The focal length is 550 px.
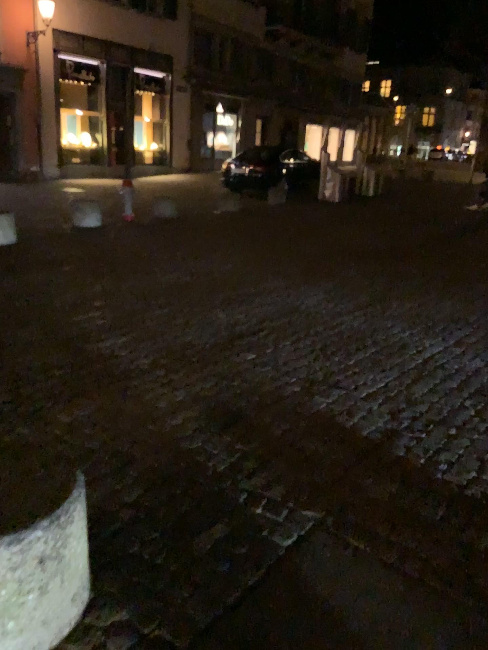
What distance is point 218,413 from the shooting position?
112 inches

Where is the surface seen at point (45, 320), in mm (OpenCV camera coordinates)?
(-1494, 16, 4133)

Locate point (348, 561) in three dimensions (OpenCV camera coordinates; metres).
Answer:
(0.36, 0.84, 1.88)

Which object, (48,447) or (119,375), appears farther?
(119,375)

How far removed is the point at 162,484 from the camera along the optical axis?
87.6 inches

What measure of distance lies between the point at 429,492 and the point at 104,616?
1.37 m

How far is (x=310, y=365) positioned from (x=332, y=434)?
2.80ft

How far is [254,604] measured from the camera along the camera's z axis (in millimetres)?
1687

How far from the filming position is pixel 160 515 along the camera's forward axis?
205cm

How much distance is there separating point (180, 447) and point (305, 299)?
2.65 m

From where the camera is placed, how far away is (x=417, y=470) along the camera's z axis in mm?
2420

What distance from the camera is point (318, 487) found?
2266 millimetres

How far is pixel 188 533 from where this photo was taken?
6.43ft

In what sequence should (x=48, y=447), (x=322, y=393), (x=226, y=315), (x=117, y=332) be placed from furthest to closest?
(x=226, y=315) > (x=117, y=332) > (x=322, y=393) > (x=48, y=447)

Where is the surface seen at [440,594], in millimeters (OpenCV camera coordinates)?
(632, 889, 1754)

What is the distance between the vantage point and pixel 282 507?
2131mm

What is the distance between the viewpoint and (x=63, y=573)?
1512mm

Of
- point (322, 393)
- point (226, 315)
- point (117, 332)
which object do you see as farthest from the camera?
point (226, 315)

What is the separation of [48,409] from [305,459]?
132 centimetres

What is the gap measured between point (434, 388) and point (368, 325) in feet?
3.74

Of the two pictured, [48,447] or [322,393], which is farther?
[322,393]

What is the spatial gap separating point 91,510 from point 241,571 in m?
0.63
